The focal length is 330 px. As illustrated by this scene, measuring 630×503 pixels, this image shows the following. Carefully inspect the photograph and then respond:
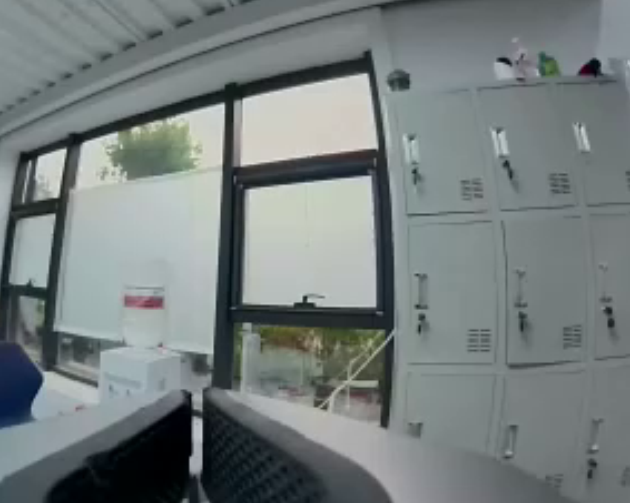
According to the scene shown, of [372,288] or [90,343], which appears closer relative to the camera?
[372,288]

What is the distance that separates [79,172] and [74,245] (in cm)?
75.8

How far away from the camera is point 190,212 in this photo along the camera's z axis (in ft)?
7.323

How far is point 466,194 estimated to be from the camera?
1.145 meters

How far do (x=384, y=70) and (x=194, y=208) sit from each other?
1.492 metres

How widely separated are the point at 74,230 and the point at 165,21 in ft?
6.415

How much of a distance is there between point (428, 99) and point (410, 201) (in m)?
0.392

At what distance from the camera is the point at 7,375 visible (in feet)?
3.993

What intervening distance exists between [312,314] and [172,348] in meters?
0.994

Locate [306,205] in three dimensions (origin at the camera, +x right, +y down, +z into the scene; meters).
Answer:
(-0.048, -0.274, 2.071)

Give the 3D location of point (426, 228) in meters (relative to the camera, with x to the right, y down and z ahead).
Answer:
(0.367, -0.073, 1.158)

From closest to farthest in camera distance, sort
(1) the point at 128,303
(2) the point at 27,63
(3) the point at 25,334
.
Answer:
1. (1) the point at 128,303
2. (2) the point at 27,63
3. (3) the point at 25,334

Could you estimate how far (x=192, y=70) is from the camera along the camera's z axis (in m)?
2.038

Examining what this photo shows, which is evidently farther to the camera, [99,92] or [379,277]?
[99,92]

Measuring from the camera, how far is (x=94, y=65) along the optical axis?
210.8 cm

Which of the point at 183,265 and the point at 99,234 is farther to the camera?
the point at 99,234

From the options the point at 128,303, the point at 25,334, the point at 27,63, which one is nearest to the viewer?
the point at 128,303

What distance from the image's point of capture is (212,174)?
2.235 m

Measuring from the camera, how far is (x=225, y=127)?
2.211 metres

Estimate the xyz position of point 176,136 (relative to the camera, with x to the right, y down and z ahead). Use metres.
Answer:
(-1.038, -0.904, 2.381)

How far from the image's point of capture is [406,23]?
1.804 m

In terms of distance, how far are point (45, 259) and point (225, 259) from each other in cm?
197.4

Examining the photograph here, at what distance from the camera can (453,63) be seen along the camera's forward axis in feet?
5.659
